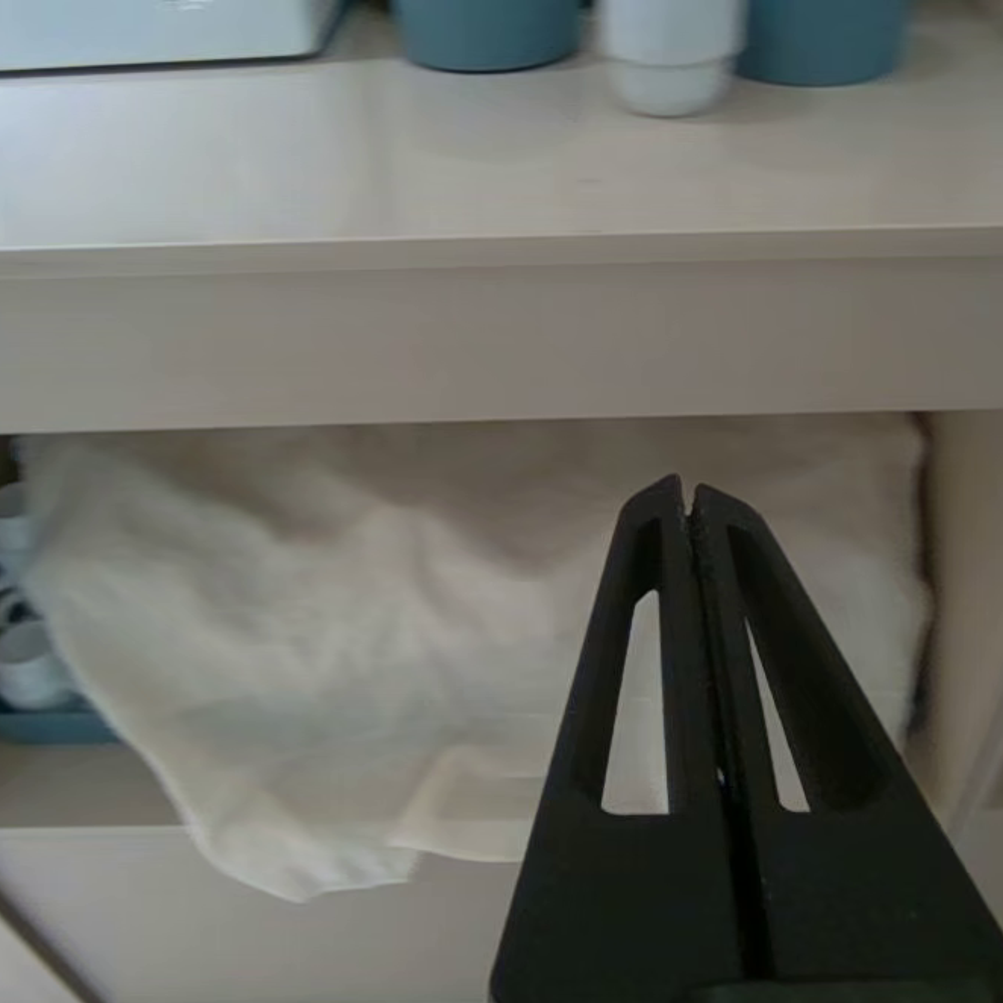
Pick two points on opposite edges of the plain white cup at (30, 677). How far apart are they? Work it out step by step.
True size ≈ 7.2 cm
Edges: (6, 630), (45, 707)
Size in the image = √((45 - 6)² + (707 - 630)²) = 86 px
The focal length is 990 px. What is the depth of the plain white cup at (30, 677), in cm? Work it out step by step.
Depth = focal length × true size / size in the image = 990 × 7.2 / 86 = 82.9 cm
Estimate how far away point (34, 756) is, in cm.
83.1
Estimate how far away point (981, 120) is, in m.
0.526
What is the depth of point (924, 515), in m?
0.792
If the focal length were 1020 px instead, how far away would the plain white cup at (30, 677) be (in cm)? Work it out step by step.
Depth = focal length × true size / size in the image = 1020 × 7.2 / 86 = 85.4 cm
